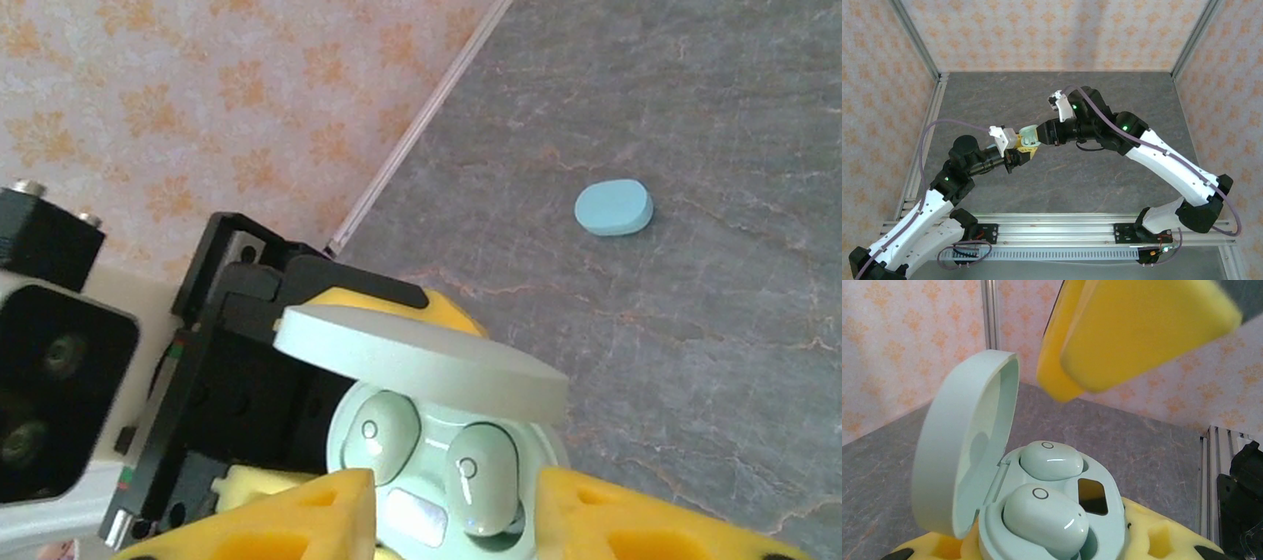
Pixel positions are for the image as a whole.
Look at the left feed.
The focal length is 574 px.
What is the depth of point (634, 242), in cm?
45.3
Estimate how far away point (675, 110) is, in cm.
46.9
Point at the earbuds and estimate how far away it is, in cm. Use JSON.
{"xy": [372, 438], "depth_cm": 12.6}
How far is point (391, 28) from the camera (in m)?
0.664
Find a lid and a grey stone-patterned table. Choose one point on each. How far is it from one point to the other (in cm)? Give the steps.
Lid: pixel (419, 357), depth ~ 9.1 cm
Grey stone-patterned table: pixel (771, 108), depth ~ 42.3 cm
Offset in the image plane ~ 27.9 cm
Depth offset = 42.3 - 9.1 = 33.2 cm
Total distance = sqrt(offset in the image plane**2 + depth offset**2) = sqrt(27.9**2 + 33.2**2) = 43.4 cm
